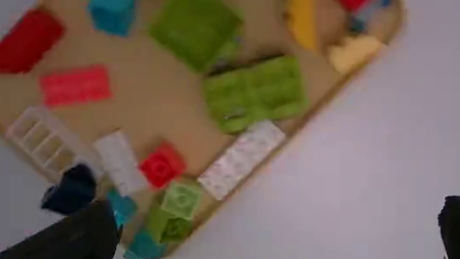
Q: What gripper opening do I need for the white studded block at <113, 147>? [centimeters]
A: 3.4 cm
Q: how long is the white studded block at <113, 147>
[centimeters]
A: 6.4 cm
